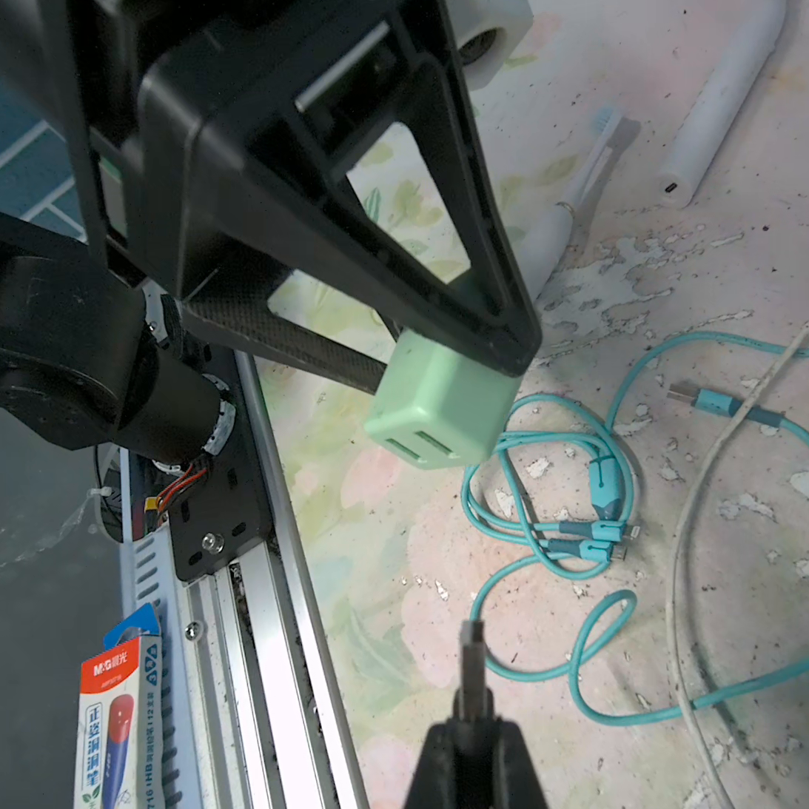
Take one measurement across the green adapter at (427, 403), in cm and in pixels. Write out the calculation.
Real size ≈ 4.1 cm
Edges: (379, 383), (499, 435)
Apparent size = √((499 - 379)² + (435 - 383)²) = 131 px
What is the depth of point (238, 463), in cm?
33.1
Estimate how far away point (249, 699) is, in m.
0.282
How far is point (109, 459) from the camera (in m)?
0.392
